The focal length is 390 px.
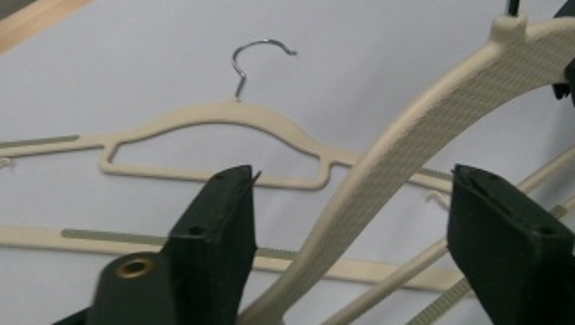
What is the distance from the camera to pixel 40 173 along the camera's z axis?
27.2cm

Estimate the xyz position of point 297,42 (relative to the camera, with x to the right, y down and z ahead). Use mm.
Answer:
(9, -104, 340)

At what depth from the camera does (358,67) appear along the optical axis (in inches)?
12.35

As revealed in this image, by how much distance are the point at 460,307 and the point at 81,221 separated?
0.223 metres

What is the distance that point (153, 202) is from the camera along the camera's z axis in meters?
0.249

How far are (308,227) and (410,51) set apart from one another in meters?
0.184

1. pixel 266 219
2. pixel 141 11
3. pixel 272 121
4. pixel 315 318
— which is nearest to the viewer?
pixel 315 318

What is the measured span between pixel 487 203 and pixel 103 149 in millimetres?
264

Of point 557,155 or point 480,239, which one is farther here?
point 557,155

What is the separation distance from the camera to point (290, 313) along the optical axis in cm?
19.8

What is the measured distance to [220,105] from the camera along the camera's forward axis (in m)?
0.295

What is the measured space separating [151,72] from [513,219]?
0.311 meters

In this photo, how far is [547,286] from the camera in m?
0.067

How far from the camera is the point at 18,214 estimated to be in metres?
0.252

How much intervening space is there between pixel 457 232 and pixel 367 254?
12.5cm

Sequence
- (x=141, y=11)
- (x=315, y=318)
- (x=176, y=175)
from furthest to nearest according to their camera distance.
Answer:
(x=141, y=11)
(x=176, y=175)
(x=315, y=318)

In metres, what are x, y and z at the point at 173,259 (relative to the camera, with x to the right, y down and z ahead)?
(-0.021, 0.018, 0.074)

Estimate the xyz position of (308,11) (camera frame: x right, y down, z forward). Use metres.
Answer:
(0.020, -0.141, 0.369)

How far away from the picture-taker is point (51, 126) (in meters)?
0.299

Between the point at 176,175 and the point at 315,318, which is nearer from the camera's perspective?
the point at 315,318

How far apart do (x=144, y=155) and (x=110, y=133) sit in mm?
35

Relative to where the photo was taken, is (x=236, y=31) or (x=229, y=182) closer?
(x=229, y=182)

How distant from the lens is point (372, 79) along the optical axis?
0.992ft
